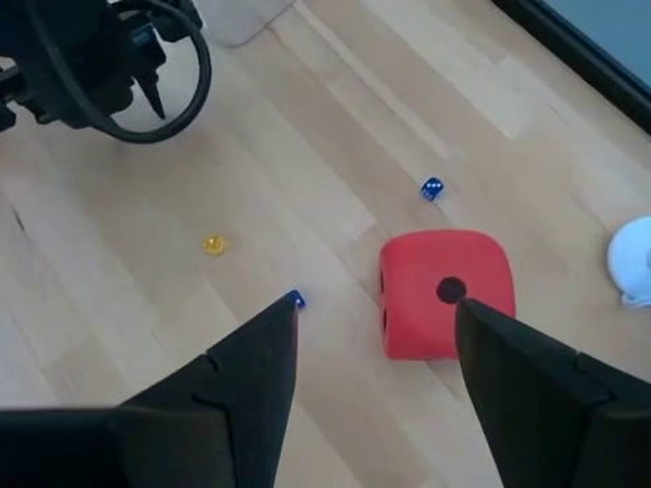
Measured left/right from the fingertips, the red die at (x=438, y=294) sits 5 centimeters right.
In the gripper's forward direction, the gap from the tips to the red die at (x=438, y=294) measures 15 centimeters.
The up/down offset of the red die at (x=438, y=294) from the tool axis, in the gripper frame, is 7 centimeters down.
